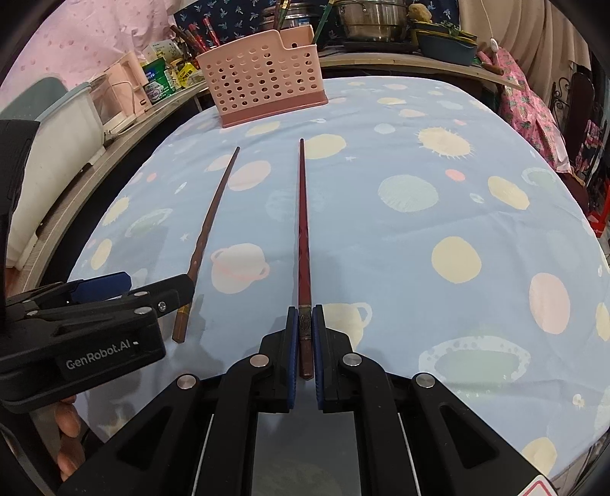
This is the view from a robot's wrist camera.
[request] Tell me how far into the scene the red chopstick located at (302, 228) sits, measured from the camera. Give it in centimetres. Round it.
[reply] roughly 16 centimetres
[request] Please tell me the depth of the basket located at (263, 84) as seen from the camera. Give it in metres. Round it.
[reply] roughly 0.29 metres
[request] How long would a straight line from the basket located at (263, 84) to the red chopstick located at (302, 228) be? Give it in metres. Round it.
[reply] roughly 0.28 metres
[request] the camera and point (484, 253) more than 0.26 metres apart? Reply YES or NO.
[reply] NO
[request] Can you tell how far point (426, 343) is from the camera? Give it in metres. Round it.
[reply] roughly 0.10 metres
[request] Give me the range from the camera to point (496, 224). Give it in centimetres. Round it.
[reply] roughly 13 centimetres
